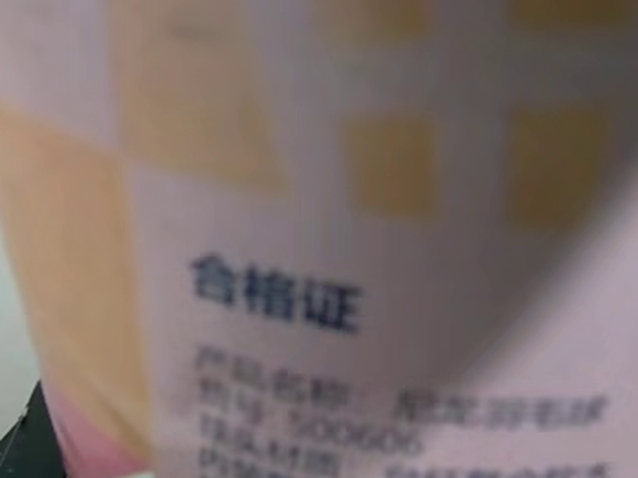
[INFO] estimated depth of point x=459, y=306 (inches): 2
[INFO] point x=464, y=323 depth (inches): 2
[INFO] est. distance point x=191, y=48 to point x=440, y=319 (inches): 1
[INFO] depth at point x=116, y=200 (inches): 2
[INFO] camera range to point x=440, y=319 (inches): 2
